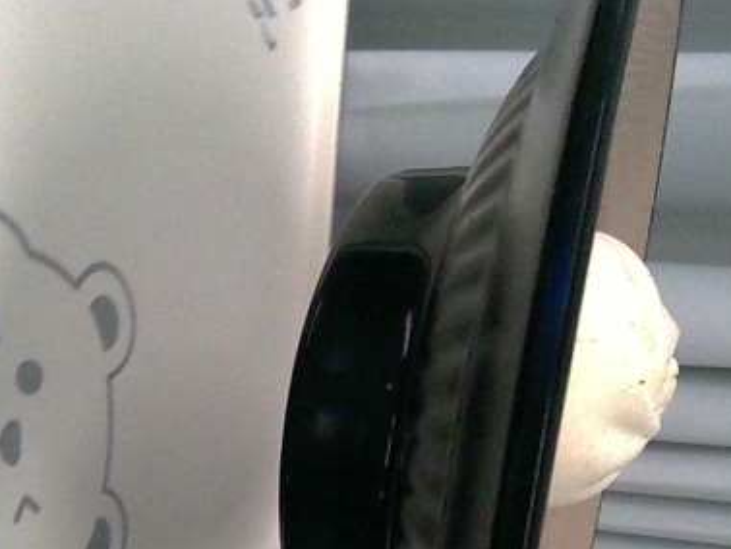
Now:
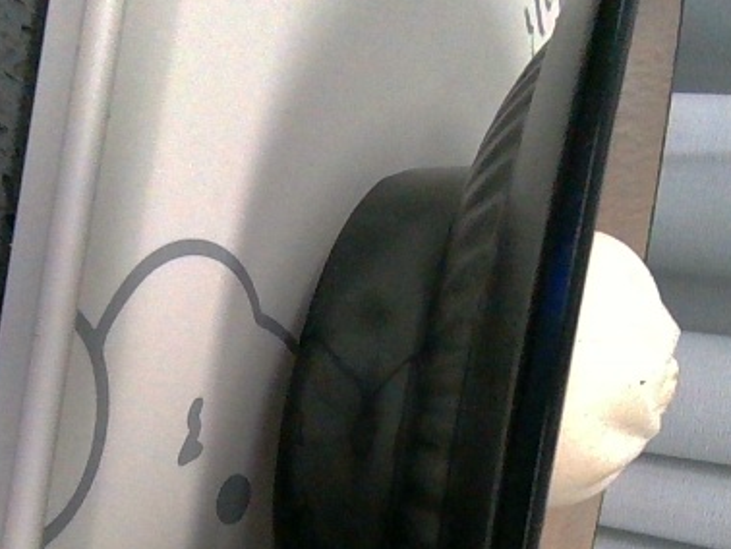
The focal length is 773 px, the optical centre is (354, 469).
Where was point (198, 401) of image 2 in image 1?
out of view
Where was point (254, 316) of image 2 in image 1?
[24, 252]
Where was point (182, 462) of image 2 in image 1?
out of view
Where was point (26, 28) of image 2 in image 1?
out of view
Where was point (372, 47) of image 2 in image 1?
[100, 54]
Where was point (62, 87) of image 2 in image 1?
out of view
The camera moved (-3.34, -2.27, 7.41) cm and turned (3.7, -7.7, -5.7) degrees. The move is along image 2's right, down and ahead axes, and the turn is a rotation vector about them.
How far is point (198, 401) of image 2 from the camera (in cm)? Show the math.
Match in image 1: out of view, so can't triangulate
Depth ≈ 11.9 cm
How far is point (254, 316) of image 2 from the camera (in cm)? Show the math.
Match in image 1: (24, 252)
Lens distortion: small
Corrected for the turn = (24, 252) rotated by (-3.7, 7.7, 5.7) degrees = (164, 289)
Shift in x = 164 − 254 = -90 px
Pixels from centre = 164 − 354 = -190 px
Depth = (focal length × move right − pixels from centre × move ahead) / shift = (773 × (-3.34) − (-190) × 7.41) / (-90) = (-2581.82 − (-1407.9)) / (-90) = -1173.92 / (-90) = 13.0 cm
